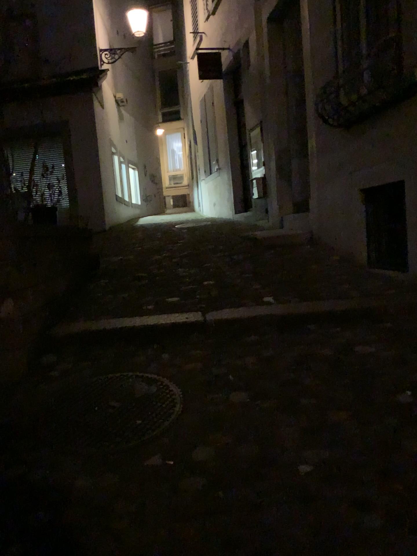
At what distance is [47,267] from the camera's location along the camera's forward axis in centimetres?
319

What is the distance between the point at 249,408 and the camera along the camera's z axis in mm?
2207

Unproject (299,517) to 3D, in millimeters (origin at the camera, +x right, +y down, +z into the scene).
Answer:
(316, 840, 1573)

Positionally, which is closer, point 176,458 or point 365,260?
point 176,458

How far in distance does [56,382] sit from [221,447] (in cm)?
108

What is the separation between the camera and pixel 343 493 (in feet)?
5.51

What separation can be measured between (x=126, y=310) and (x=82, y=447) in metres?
1.57

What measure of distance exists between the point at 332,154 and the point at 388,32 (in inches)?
54.7

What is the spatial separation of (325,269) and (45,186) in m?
2.80

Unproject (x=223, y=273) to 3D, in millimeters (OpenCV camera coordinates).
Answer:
(153, 17, 4348)

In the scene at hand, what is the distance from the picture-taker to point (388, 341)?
9.31 feet

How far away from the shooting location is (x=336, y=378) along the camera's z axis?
247 cm

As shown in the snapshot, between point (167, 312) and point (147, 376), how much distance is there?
875 mm

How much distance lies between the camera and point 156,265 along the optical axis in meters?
4.69

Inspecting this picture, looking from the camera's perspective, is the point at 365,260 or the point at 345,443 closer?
the point at 345,443

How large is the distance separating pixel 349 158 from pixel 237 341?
2415 millimetres

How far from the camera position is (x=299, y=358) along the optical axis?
2.69 metres

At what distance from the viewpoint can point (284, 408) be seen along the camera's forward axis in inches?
86.7

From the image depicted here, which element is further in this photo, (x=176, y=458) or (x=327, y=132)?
(x=327, y=132)

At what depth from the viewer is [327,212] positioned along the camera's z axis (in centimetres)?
491

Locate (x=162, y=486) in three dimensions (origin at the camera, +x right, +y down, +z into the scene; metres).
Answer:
(-0.17, 0.81, 1.72)
